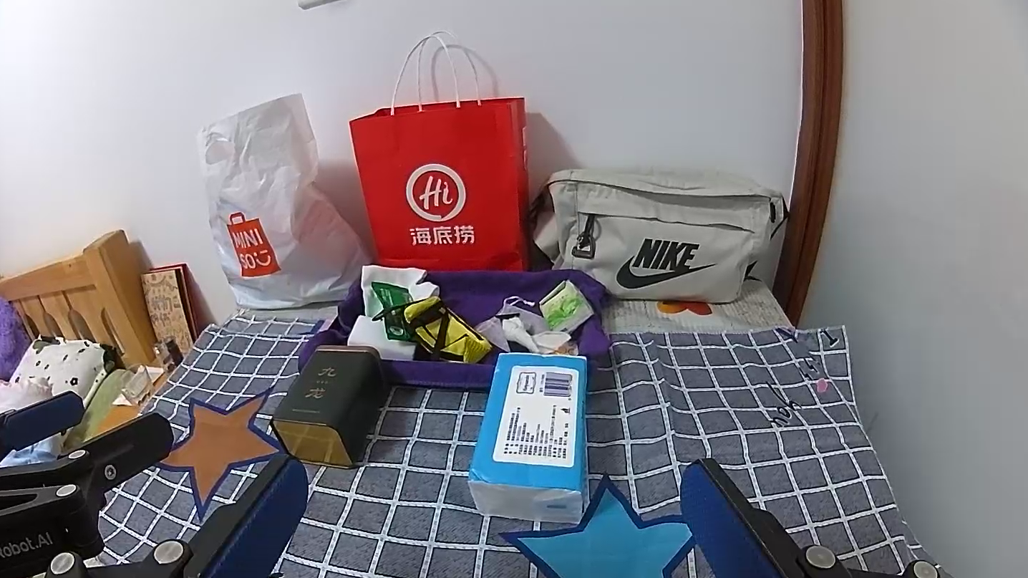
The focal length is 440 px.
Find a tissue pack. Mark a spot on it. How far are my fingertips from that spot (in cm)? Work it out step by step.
Where the fingertips would meet: pixel (499, 454), depth ≈ 12.9 cm
Tissue pack: pixel (527, 464), depth ≈ 33.3 cm
Forward = object depth - fingertip depth = 33.3 - 12.9 = 20.4 cm
Right of the fingertips ≈ 2.4 cm
Down from the fingertips ≈ 6.6 cm
Straight-line distance = sqrt(forward^2 + right^2 + down^2) = sqrt(20.4^2 + 2.4^2 + 6.6^2) = 21.6 cm
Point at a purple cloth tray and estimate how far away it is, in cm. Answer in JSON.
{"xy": [476, 296], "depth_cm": 63.9}
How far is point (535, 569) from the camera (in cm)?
30.9
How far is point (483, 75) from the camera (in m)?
0.596
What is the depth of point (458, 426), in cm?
44.6
